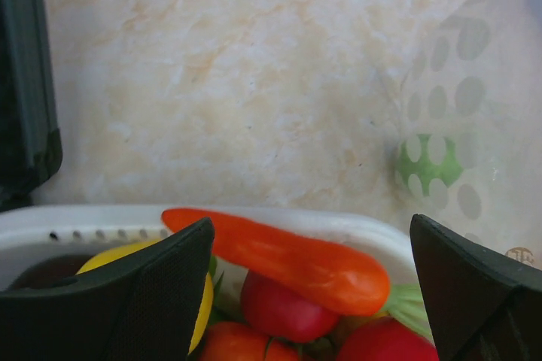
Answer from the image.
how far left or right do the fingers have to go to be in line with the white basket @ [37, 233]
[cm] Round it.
left by 15 cm

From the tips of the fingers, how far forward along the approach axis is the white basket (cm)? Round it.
1 cm

